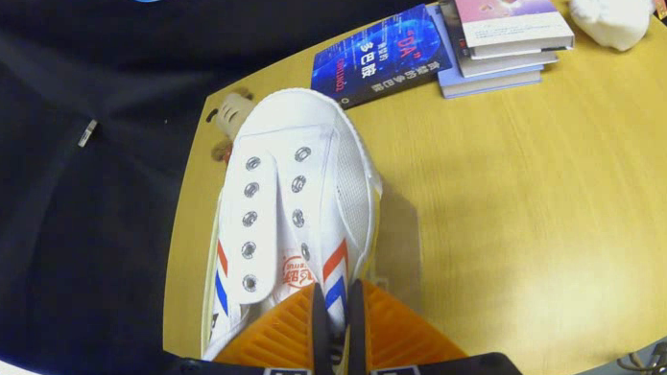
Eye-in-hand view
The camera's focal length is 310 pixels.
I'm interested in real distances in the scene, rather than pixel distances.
Euclidean distance pixel (143, 30) to pixel (351, 93): 0.632 meters.
pixel (220, 131) vs pixel (148, 140) closest: Pixel (220, 131).
pixel (351, 93) z-depth: 0.502 meters.
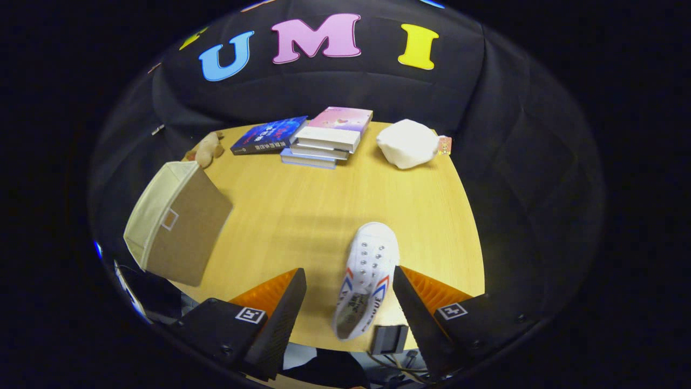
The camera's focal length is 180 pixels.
Euclidean distance pixel (265, 82) to pixel (458, 210): 0.902 meters.
pixel (209, 186) vs pixel (265, 82) closest: Pixel (209, 186).
pixel (458, 210) z-depth: 0.371 meters.
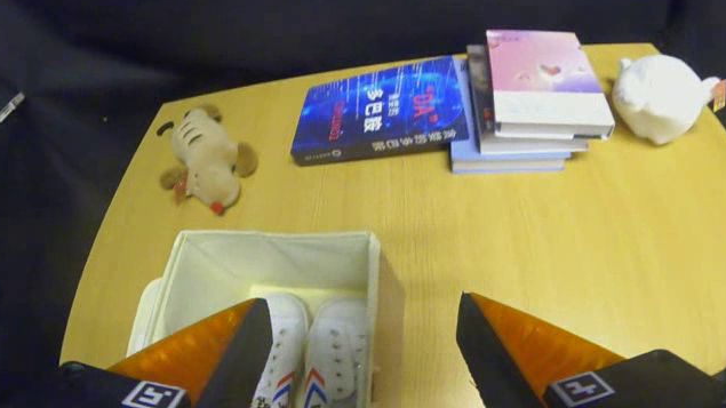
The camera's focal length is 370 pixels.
Euclidean distance pixel (138, 103) to pixel (476, 36): 0.865 meters.
pixel (138, 103) vs pixel (476, 36) closest: Pixel (476, 36).
pixel (236, 24) z-depth: 0.652 meters.
